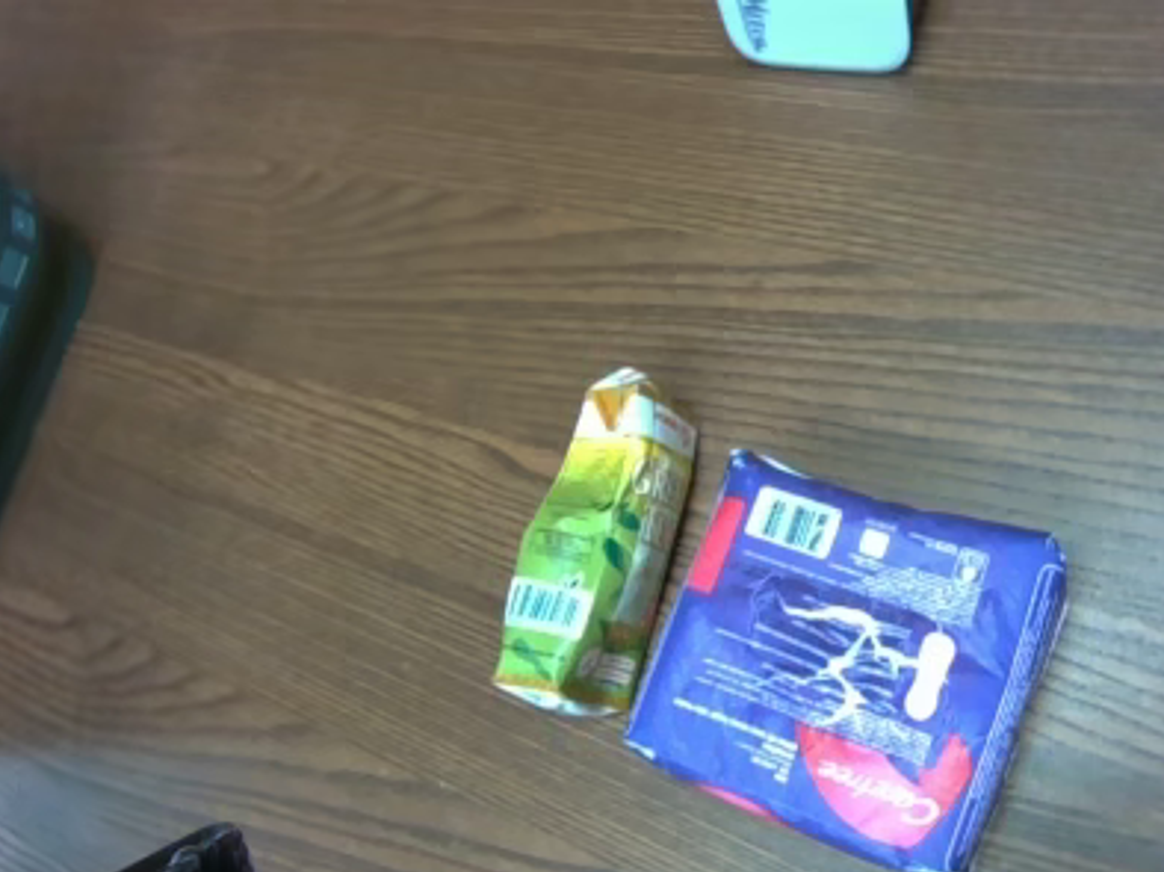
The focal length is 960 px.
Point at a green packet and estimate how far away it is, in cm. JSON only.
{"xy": [595, 545], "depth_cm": 38.0}
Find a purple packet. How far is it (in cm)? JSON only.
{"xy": [873, 610], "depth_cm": 32.9}
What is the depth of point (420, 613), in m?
0.462
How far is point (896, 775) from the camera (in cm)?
31.7
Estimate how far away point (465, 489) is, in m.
0.469
